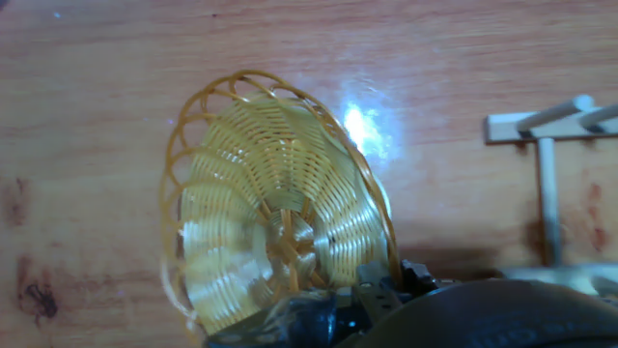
depth of point (96,84)
A rough figure will do. Reply in plain English.

37 cm.

Which is closer to where the photo was taken from, point (263,175) or point (553,17)? Reply in plain English.

Point (263,175), I think.

Depth to point (20,150), please. A rough figure will do. Reply in plain English.

Close to 38 cm.

depth from camera for point (374,112)
A rough figure will do. Reply in plain English.

About 34 cm from the camera.

distance from point (96,84) to point (70,238)? A rough figure will do. Reply in plain English.

About 13 cm, straight-line.

Guess how far point (70,238) is from the lens. A rough figure will do. Reply in plain English.

Roughly 37 cm from the viewpoint.

What's the camera depth reading for point (376,98)? A rough figure will do. Reply in plain English.

About 34 cm.

Give the 3D distance separating point (374,112) and point (553,17). A rough figure will do. Reply in plain English.

They're about 15 cm apart.

